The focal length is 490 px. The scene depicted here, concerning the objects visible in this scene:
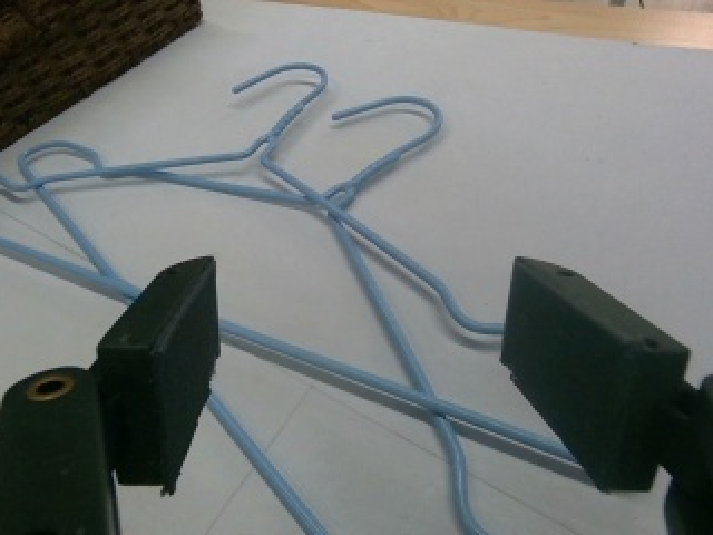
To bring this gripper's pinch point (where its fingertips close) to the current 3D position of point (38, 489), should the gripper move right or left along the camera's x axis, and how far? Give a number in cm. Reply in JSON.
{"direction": "left", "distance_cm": 3.3}

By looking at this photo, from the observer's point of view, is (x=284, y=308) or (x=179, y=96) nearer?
(x=284, y=308)

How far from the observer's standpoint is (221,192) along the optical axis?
0.265 meters

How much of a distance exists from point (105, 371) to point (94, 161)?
277 millimetres

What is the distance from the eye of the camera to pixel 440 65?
327 mm

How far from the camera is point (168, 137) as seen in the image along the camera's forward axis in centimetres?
30.8

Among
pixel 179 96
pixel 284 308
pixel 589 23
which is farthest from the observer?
pixel 589 23

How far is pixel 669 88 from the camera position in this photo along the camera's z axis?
0.284m

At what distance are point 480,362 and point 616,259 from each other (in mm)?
77

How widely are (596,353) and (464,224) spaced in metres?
0.158

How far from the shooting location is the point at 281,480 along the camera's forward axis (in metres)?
0.162

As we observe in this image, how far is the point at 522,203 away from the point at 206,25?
0.332 metres

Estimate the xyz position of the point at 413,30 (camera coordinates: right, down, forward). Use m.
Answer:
(0.042, -0.178, 0.366)

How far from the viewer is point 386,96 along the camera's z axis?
0.310 metres

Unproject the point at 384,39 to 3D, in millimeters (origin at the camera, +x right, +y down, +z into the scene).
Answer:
(20, -169, 361)

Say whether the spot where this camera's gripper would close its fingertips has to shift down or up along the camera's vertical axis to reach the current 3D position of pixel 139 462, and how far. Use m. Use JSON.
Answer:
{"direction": "down", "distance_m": 0.023}

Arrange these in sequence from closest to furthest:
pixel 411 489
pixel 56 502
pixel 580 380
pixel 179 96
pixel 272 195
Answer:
pixel 56 502 < pixel 580 380 < pixel 411 489 < pixel 272 195 < pixel 179 96

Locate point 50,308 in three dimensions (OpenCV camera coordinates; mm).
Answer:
(-148, 20, 222)

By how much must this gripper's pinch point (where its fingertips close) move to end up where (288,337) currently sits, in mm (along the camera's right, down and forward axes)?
(-28, 23, 88)

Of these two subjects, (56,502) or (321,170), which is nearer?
(56,502)

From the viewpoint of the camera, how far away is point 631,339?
0.073m

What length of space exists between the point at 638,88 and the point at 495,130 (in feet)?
0.288

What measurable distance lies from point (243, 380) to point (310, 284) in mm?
52

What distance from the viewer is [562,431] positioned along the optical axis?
87mm

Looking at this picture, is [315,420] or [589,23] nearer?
[315,420]

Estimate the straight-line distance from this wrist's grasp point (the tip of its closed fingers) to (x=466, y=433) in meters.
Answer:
0.084

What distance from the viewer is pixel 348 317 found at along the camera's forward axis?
0.203 metres
